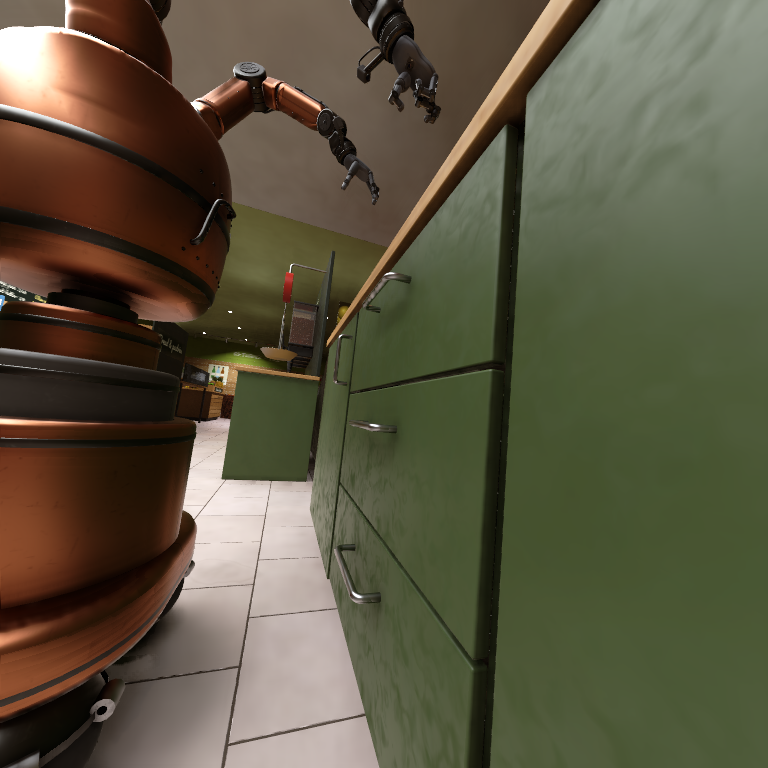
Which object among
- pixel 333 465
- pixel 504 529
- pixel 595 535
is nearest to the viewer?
pixel 595 535

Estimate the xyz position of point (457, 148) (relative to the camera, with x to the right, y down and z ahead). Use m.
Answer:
(0.087, -0.278, 0.351)

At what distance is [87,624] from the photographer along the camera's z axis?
1.254ft

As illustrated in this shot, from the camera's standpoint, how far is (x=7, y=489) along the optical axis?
0.378m

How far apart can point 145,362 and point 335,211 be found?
13.769 ft

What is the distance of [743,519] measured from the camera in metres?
0.110

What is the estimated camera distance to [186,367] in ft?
16.781

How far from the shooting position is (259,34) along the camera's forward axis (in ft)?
7.229

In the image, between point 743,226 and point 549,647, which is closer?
point 743,226

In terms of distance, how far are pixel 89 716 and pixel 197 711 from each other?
20.7cm

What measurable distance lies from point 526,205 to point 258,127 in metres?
3.856

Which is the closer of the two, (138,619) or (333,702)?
(138,619)

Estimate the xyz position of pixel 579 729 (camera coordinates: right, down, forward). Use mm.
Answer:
(101, 178, 154)

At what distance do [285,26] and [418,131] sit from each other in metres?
1.251

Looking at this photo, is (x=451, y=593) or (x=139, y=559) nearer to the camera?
(x=451, y=593)

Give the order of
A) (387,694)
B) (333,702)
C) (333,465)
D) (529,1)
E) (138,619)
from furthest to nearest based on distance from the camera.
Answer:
(529,1)
(333,465)
(333,702)
(138,619)
(387,694)

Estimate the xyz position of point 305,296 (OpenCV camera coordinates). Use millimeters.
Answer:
(-1910, -2129, 7247)

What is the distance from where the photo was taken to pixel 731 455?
0.115 metres

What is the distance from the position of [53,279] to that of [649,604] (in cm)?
80.0

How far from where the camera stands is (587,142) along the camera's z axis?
0.642 ft

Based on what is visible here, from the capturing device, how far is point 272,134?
3.006 metres

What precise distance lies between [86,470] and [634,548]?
61.7 centimetres

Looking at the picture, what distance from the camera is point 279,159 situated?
10.835 ft
